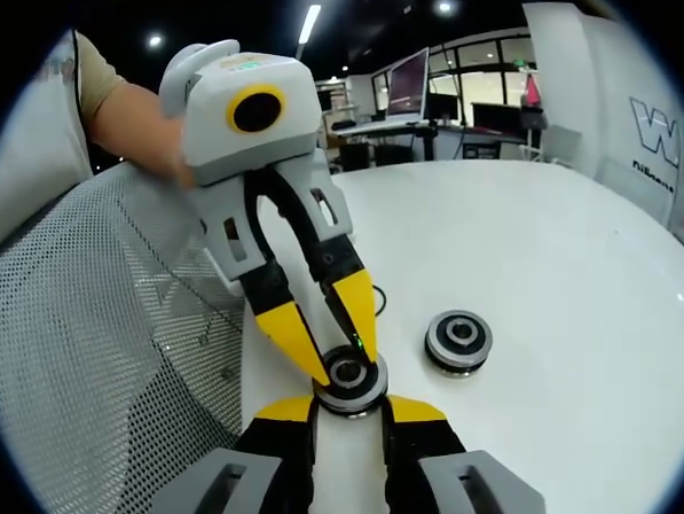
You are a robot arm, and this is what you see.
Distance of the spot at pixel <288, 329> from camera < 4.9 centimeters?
no
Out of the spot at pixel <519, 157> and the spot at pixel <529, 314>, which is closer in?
the spot at pixel <529, 314>
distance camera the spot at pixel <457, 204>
32.3 centimeters
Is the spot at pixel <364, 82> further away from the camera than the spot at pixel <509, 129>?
yes
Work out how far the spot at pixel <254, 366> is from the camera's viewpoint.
15.2 centimeters
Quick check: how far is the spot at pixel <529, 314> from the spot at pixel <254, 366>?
21.4 centimeters
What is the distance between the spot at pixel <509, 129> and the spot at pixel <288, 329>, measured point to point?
297.2 centimeters
